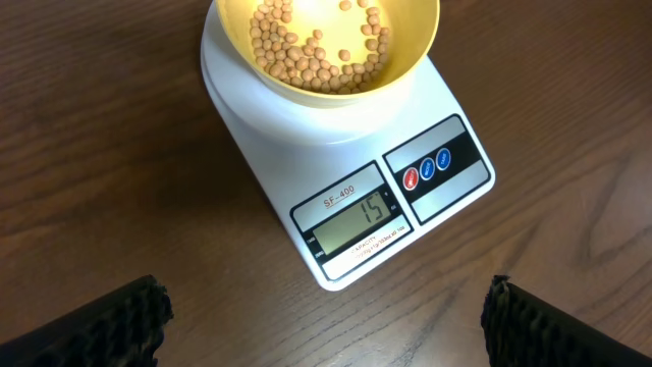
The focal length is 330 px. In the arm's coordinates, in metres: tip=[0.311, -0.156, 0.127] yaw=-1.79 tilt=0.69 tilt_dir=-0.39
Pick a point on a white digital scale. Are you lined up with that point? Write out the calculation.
White digital scale: pixel (305, 143)
Going straight down, the gripper lands at: (299, 276)
Offset right in the image ≈ 0.000 m
Offset up in the image ≈ 0.085 m
Image right, in the arm's axes = (cos(yaw), sin(yaw)) = (cos(-1.79), sin(-1.79)) = (-0.217, -0.976)
Image up, in the arm's axes = (-sin(yaw), cos(yaw)) = (0.976, -0.217)
Move = offset right * image right + offset up * image up = 0.000 * (-0.217, -0.976) + 0.085 * (0.976, -0.217) = (0.083, -0.018) m
Goal = tip + move = (0.311, -0.156) + (0.083, -0.018) = (0.394, -0.174) m
Distance to move = sqrt(0.083^2 + (-0.018)^2) = 0.085 m
Lined up (within 0.02 m)? 0.085 >= 0.02, so no
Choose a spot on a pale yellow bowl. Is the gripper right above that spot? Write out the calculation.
Pale yellow bowl: pixel (414, 46)
Going straight down, the gripper lands at: (299, 276)
Offset right in the image ≈ 0.058 m
Offset up in the image ≈ 0.131 m
Image right, in the arm's axes = (cos(yaw), sin(yaw)) = (cos(-1.79), sin(-1.79)) = (-0.217, -0.976)
Image up, in the arm's axes = (-sin(yaw), cos(yaw)) = (0.976, -0.217)
Move = offset right * image right + offset up * image up = 0.058 * (-0.217, -0.976) + 0.131 * (0.976, -0.217) = (0.115, -0.085) m
Goal = tip + move = (0.311, -0.156) + (0.115, -0.085) = (0.426, -0.241) m
Distance to move = sqrt(0.115^2 + (-0.085)^2) = 0.143 m
Lined up (within 0.02 m)? 0.143 >= 0.02, so no
